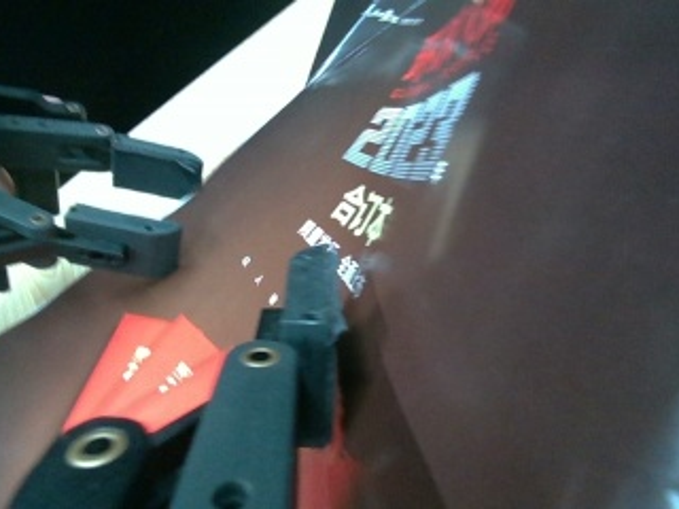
[INFO] extra depth of the spot at pixel (245,85) over the spot at pixel (3,94): 14.0 cm
[INFO] deeper object, the spot at pixel (179,285) vs the spot at pixel (306,236): The spot at pixel (179,285)
[INFO] the spot at pixel (255,227) distance from lens: 16.5 cm
[INFO] the spot at pixel (270,225) observed depth: 16.2 cm
[INFO] the spot at pixel (300,221) depth estimate: 15.3 cm
[INFO] measured distance the spot at pixel (270,225) to the spot at pixel (306,236): 2.3 cm
